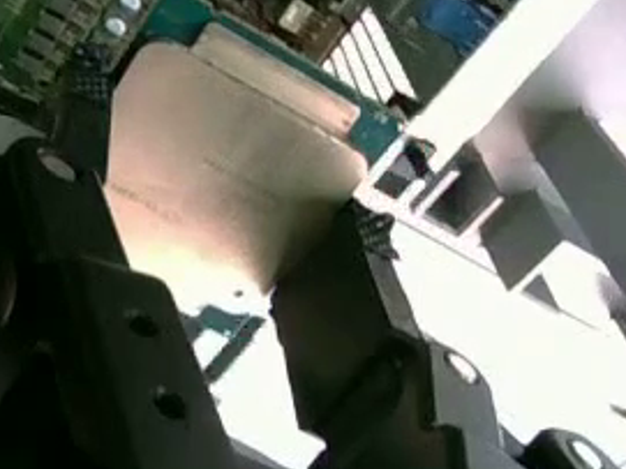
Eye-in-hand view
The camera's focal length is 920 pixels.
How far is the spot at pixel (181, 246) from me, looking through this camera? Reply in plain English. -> Roughly 0.152 metres.
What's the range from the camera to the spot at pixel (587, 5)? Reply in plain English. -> About 0.241 metres from the camera.
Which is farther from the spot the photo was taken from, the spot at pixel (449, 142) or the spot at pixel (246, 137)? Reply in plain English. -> The spot at pixel (449, 142) lies farther out.
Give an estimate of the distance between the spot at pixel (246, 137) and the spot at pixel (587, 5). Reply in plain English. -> Somewhere around 0.132 metres.
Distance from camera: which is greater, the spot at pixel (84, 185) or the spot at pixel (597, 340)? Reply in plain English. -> The spot at pixel (597, 340) is deeper.
